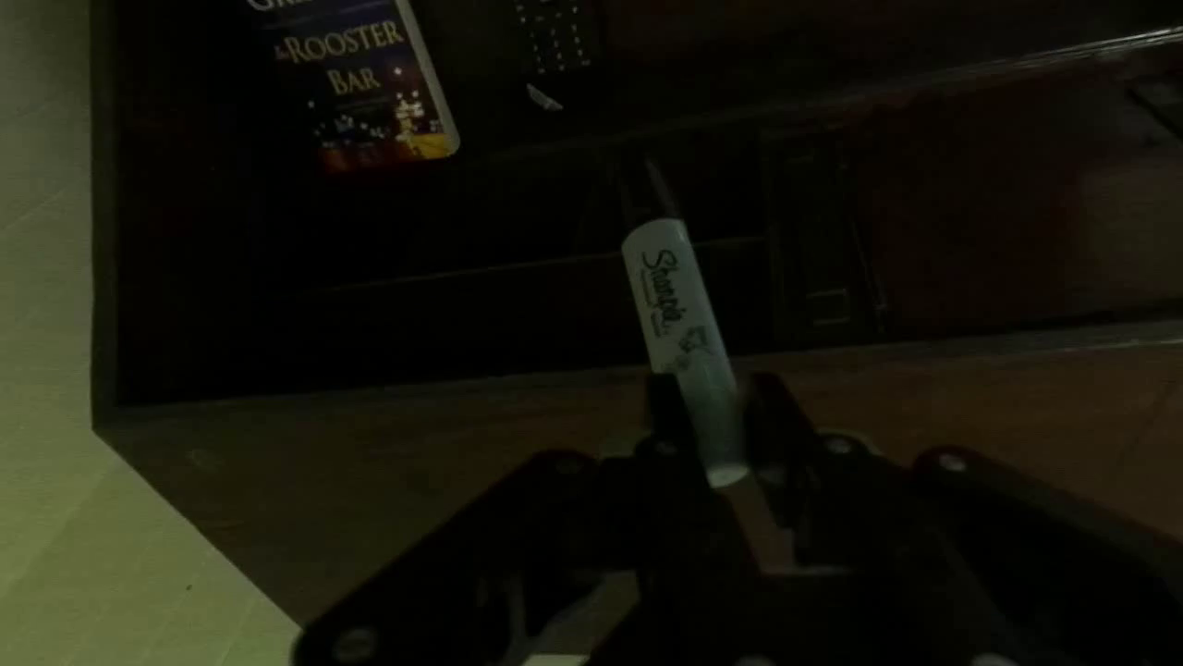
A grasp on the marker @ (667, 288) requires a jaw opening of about 2.1 centimetres.
